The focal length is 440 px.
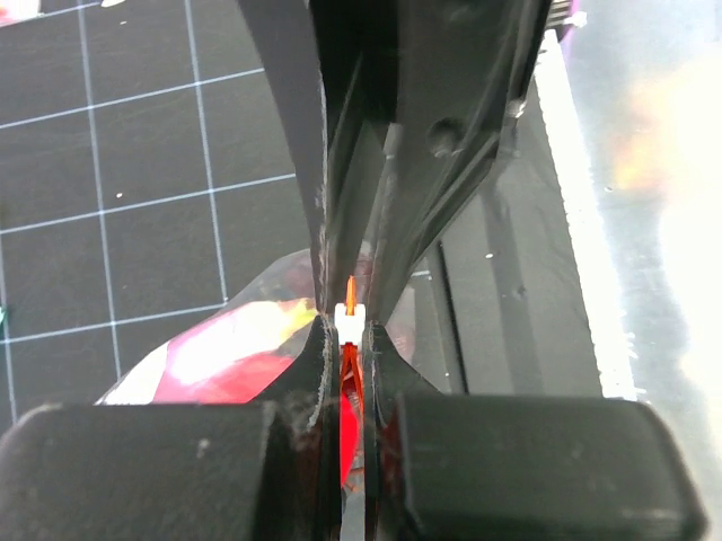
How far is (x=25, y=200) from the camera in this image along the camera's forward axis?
418 millimetres

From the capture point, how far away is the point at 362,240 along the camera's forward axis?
0.160m

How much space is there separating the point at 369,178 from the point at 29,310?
415 millimetres

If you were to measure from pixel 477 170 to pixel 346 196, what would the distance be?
0.170 ft

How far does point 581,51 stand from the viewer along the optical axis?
14.68 inches

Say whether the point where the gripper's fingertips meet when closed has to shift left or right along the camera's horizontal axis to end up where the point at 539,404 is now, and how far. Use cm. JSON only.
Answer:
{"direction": "right", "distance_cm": 1.7}

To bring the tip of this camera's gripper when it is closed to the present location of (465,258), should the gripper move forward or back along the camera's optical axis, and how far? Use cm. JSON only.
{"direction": "forward", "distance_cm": 22.0}

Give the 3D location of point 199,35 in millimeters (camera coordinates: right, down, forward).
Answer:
(-153, -224, 413)

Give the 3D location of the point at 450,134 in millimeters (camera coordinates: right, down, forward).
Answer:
(21, -33, 105)

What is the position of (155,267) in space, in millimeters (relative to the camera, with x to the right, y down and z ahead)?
(-187, -5, 399)

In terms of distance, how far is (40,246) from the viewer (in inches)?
16.26

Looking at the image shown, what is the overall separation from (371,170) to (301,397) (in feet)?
0.283

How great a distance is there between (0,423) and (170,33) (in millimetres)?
396

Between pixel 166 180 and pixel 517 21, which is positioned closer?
pixel 517 21

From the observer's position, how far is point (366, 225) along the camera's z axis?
0.159 m

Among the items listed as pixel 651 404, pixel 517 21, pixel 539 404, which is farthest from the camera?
pixel 651 404

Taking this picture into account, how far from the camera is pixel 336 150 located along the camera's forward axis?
0.392ft

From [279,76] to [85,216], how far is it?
38.3 centimetres

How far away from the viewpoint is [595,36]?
0.373m

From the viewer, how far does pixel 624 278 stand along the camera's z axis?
1.160 feet

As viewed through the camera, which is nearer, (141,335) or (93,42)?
(141,335)

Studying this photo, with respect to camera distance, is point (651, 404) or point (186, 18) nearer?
point (651, 404)

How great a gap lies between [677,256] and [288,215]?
322 millimetres

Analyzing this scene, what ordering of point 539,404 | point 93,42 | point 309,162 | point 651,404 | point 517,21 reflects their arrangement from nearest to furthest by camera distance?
point 539,404, point 517,21, point 309,162, point 651,404, point 93,42

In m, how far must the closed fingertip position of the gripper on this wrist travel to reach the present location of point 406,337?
0.227

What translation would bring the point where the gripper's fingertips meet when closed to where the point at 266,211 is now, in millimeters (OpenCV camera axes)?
(-81, -73, 243)

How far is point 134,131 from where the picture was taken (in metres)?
0.412
